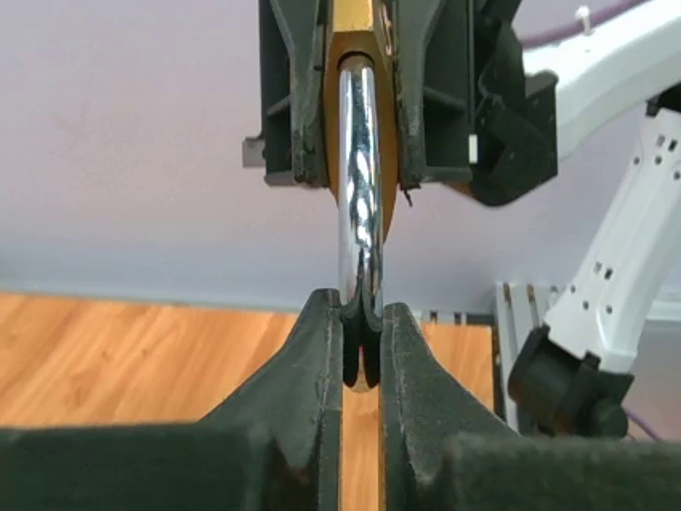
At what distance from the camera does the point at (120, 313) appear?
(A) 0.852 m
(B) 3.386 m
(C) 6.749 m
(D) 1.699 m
A
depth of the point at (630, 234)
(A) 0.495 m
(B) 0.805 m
A
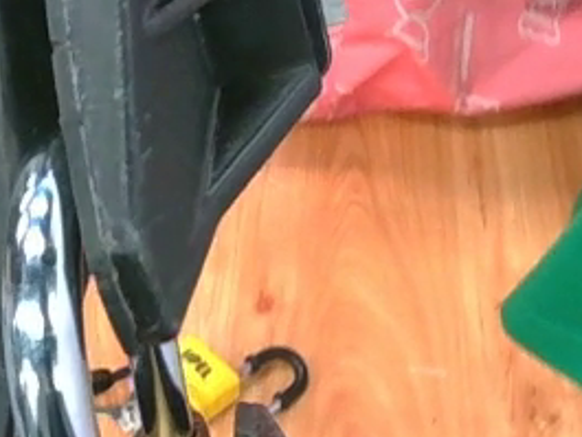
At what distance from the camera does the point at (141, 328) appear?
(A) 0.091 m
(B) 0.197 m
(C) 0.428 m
A
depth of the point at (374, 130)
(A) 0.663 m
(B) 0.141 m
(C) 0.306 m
A
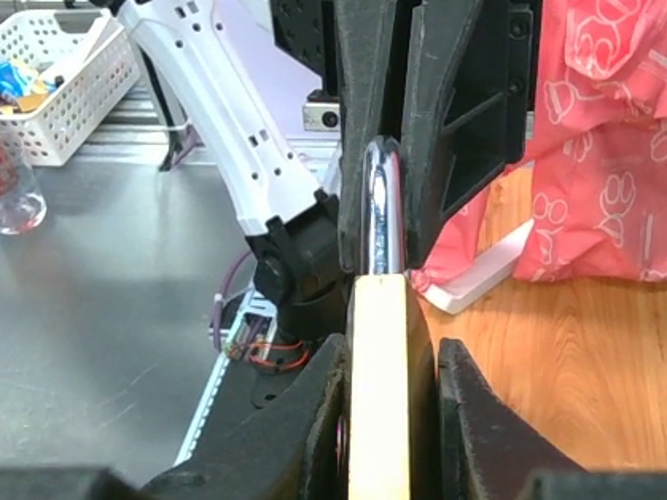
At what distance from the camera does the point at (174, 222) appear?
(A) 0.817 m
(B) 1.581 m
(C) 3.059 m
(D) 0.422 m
A
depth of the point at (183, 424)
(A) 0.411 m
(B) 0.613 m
B
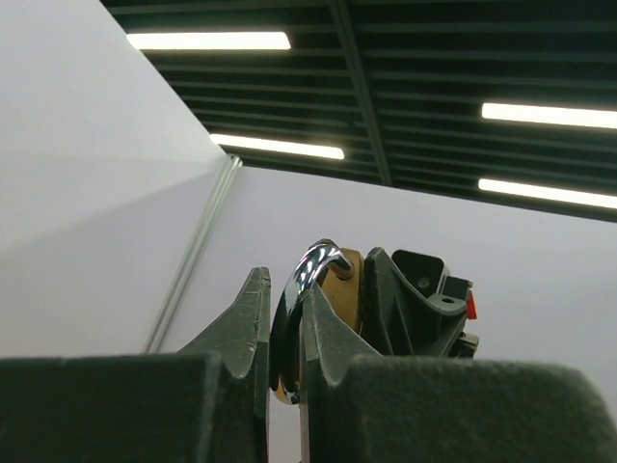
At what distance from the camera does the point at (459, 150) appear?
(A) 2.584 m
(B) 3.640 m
B
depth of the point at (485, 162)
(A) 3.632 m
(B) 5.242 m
A
